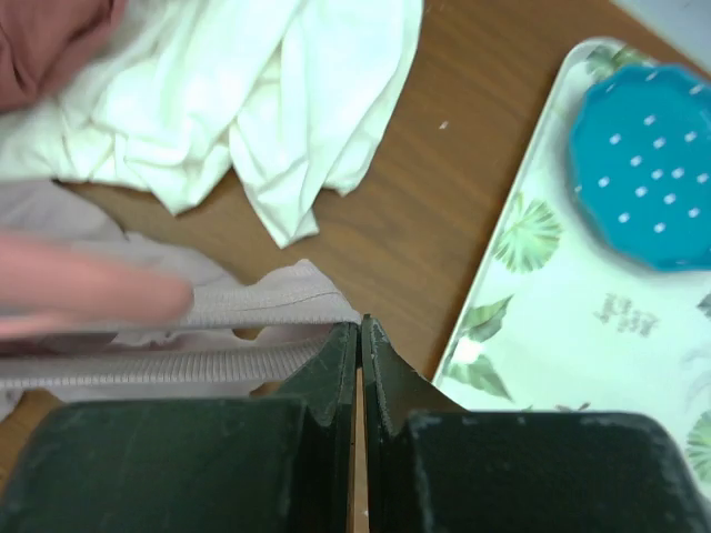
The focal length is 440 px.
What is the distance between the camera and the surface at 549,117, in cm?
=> 39.9 cm
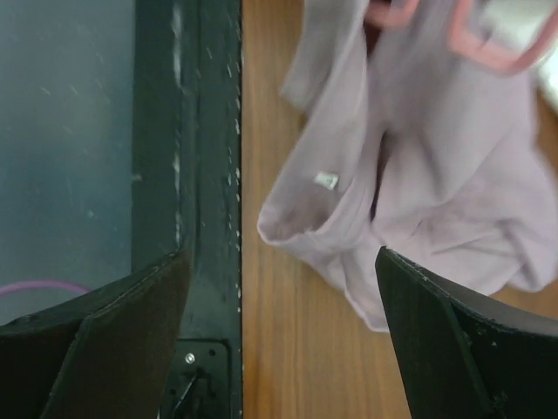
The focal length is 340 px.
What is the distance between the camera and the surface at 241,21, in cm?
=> 33.0 cm
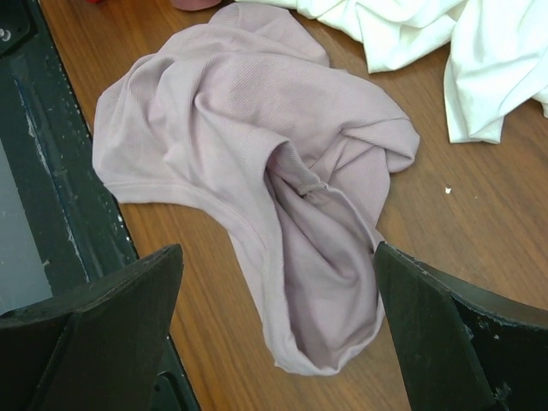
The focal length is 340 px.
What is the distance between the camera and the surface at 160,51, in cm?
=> 30.1 cm
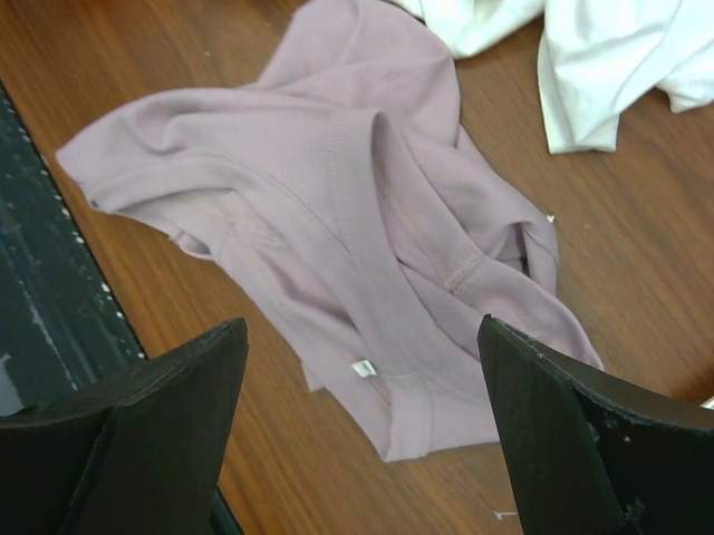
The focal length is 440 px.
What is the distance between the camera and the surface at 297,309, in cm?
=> 25.9 cm
